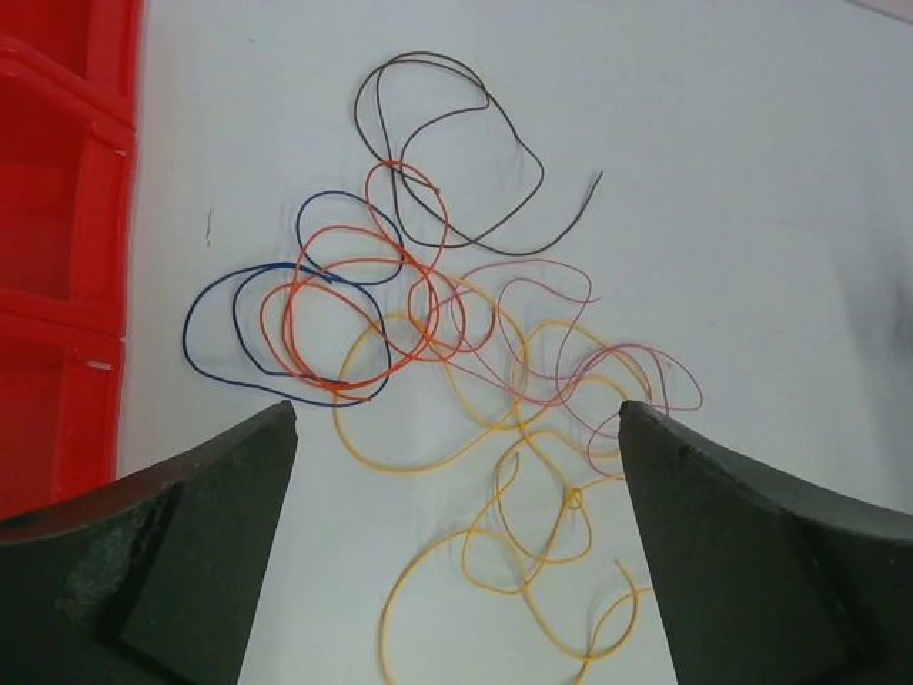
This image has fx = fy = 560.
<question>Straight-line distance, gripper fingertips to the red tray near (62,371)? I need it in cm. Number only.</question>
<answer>21.4</answer>
